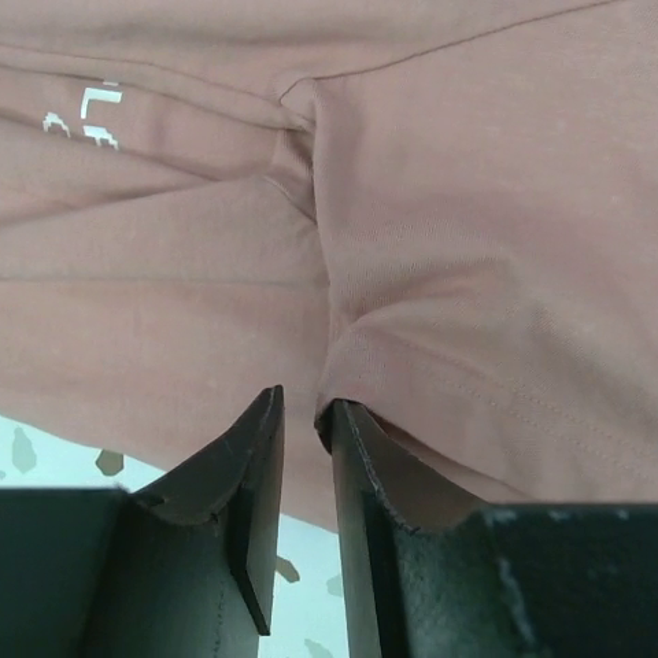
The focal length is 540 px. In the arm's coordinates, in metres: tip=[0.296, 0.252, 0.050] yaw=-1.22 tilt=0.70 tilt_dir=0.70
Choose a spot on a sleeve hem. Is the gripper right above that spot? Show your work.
Sleeve hem: pixel (479, 425)
Going straight down, the gripper lands at: (325, 380)
Error right in the image ≈ 0.048 m
Error up in the image ≈ -0.014 m
Image right, in the arm's axes = (cos(yaw), sin(yaw)) = (cos(-1.22), sin(-1.22)) = (0.344, -0.939)
Image up, in the arm's axes = (-sin(yaw), cos(yaw)) = (0.939, 0.344)
Move = error right × image right + error up × image up = 0.048 × (0.344, -0.939) + (-0.014) × (0.939, 0.344) = (0.003, -0.050) m
Goal = tip + move = (0.296, 0.252) + (0.003, -0.050) = (0.299, 0.202) m
Distance to move = √(0.003² + (-0.050)²) = 0.050 m
Lined up (within 0.02 m)? 0.050 ≥ 0.02, so no
